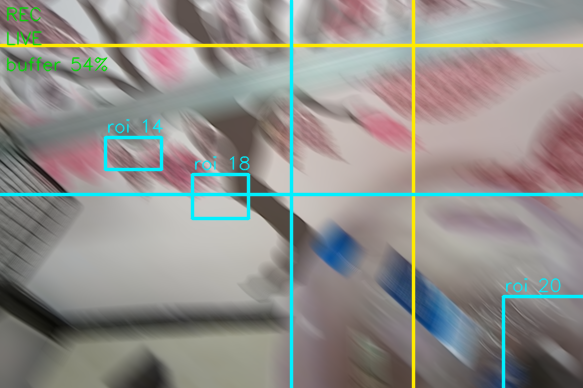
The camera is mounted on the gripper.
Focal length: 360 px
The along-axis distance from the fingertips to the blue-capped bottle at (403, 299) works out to 16cm.
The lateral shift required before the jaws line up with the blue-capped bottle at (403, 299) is 5cm right.
